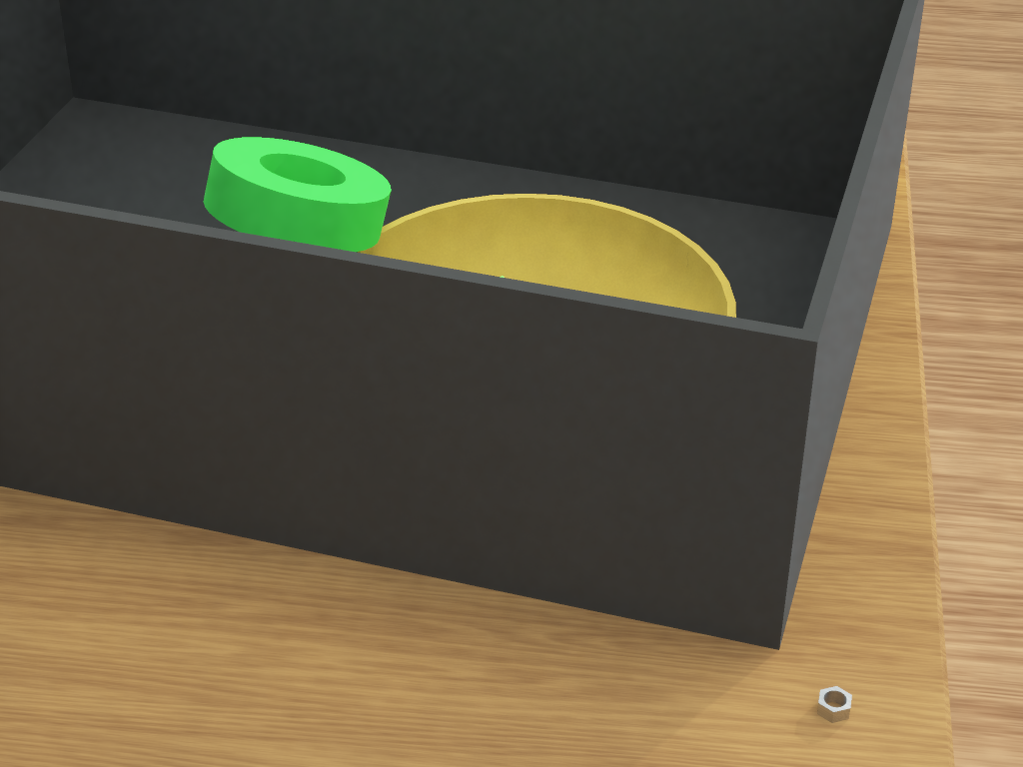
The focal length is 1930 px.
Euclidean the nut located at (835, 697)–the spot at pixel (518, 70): 33 centimetres
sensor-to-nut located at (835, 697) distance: 59 centimetres
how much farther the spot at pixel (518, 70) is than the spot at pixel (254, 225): 13 centimetres
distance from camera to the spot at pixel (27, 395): 64 centimetres
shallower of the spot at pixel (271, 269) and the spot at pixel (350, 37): the spot at pixel (271, 269)
